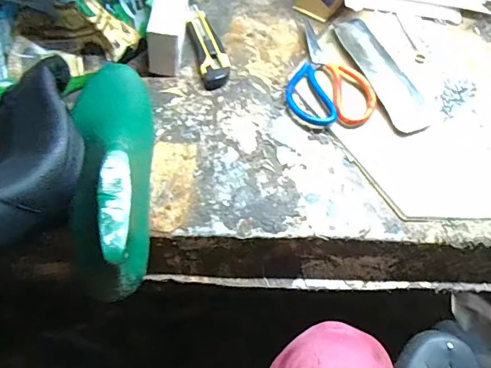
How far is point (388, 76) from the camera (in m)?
0.58
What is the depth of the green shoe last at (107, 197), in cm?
44.9
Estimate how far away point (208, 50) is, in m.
0.60
